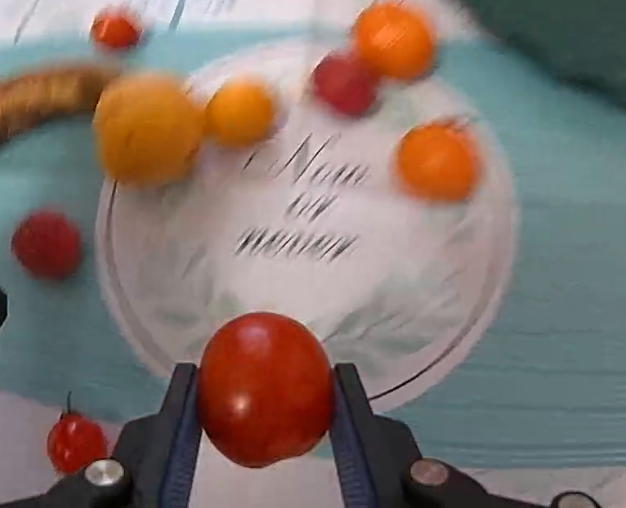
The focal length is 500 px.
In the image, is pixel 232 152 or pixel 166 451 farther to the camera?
pixel 232 152

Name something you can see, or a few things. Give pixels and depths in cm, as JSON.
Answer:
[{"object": "round white printed mat", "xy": [304, 209], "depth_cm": 23.4}, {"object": "red bumpy fruit", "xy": [46, 243], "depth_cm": 20.7}]

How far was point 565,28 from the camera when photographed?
0.27 m

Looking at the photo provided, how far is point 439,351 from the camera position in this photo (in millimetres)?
209

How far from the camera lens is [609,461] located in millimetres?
187

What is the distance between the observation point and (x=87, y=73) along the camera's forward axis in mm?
236

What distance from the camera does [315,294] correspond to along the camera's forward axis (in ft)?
0.72

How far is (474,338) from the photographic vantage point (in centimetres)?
21.1

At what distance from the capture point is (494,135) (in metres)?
0.25

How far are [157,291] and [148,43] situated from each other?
16.1 cm

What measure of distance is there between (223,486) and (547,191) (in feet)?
0.68

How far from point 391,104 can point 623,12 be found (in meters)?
0.20

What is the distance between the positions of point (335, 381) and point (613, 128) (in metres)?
0.24

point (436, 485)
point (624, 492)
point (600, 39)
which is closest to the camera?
point (436, 485)

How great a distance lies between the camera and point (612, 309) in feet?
0.69

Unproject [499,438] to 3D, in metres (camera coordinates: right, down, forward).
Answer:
(0.082, 0.079, 0.195)

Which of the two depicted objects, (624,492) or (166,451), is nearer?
(166,451)

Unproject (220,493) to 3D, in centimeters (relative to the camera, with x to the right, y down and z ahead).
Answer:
(-3.7, 10.1, 19.1)
